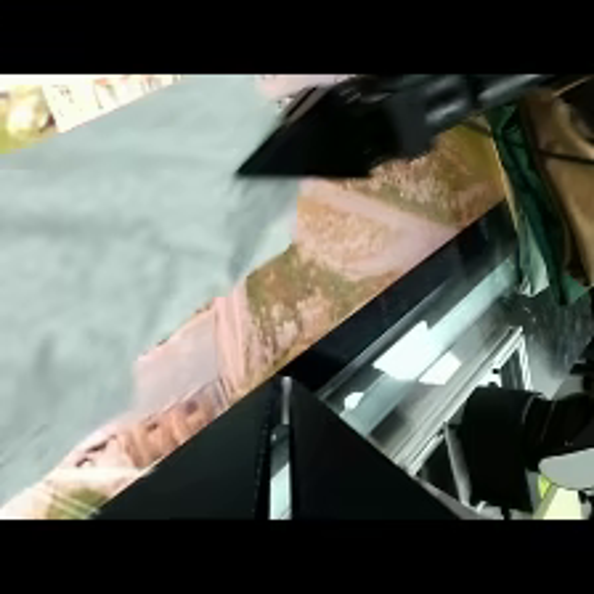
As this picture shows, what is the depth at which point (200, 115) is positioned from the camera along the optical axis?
465 millimetres

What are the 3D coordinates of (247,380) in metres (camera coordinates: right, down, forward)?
(-0.023, 0.059, 0.513)

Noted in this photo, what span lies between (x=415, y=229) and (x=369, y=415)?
0.216 metres

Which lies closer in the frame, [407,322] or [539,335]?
[407,322]

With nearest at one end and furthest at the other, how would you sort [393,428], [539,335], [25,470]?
[25,470] < [393,428] < [539,335]

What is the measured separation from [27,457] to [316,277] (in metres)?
0.299

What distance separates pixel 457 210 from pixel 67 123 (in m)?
0.530

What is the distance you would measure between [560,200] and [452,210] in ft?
0.533

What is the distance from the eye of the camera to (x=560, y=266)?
891 mm

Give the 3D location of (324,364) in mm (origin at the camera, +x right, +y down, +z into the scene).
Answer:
(45, 54, 597)

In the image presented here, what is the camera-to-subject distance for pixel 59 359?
38.8 centimetres

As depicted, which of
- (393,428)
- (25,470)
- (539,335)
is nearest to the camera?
(25,470)

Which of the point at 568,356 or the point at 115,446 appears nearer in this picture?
the point at 115,446

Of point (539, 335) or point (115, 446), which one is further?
point (539, 335)

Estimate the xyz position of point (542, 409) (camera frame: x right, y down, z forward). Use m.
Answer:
(0.300, 0.116, 0.719)

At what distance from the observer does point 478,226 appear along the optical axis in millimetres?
827

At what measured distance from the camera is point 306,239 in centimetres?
56.7

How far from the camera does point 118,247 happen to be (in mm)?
414

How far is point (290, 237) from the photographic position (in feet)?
1.800

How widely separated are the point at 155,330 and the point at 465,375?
47.8 centimetres

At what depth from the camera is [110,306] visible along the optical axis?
412mm

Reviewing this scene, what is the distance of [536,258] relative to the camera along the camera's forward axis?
0.894 m

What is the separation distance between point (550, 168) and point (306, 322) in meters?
0.439
